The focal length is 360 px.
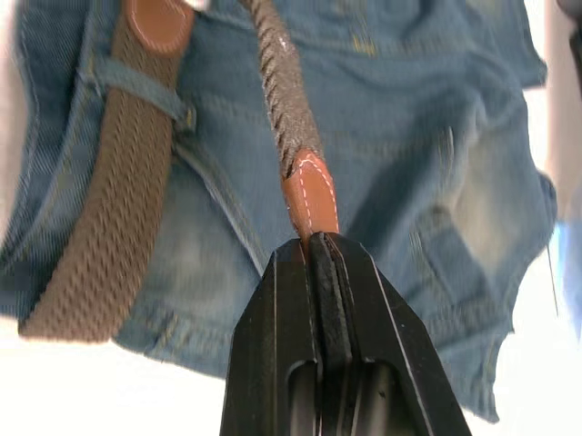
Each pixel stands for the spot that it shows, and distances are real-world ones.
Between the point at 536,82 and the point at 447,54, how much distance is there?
0.161 m

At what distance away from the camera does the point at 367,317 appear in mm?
62

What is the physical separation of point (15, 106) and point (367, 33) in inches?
8.73

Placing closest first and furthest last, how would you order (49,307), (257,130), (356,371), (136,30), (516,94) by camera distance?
(356,371), (49,307), (136,30), (257,130), (516,94)

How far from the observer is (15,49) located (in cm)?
14.8

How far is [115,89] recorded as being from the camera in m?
0.150

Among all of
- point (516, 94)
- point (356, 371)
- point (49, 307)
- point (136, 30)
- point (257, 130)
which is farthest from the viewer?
point (516, 94)

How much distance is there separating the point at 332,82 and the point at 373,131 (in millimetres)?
45

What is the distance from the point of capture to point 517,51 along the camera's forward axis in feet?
1.222

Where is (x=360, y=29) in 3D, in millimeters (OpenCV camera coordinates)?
(48, -133, 256)

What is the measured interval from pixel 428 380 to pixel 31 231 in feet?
0.514

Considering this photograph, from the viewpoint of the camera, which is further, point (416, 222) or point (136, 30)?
point (416, 222)

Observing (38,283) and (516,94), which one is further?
(516,94)

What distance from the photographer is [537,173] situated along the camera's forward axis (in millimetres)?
353

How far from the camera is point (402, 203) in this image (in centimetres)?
23.4

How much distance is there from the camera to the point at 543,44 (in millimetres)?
412

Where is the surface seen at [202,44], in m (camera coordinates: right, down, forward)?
(-0.050, -0.093, 0.195)

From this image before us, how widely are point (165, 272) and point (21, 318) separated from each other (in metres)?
0.057

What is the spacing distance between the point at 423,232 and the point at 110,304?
0.645 ft

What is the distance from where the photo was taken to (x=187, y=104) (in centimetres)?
17.9

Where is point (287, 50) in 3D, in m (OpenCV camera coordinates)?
(-0.002, -0.056, 0.122)

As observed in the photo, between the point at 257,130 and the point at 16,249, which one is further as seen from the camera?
the point at 257,130

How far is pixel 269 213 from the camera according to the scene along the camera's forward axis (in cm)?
20.2
